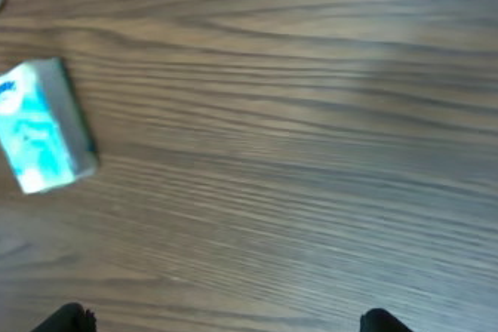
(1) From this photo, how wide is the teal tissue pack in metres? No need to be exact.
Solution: Width-wise, the teal tissue pack comes in at 0.05 metres.
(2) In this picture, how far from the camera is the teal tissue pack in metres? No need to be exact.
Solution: Measured from the camera, the teal tissue pack is 0.28 metres away.
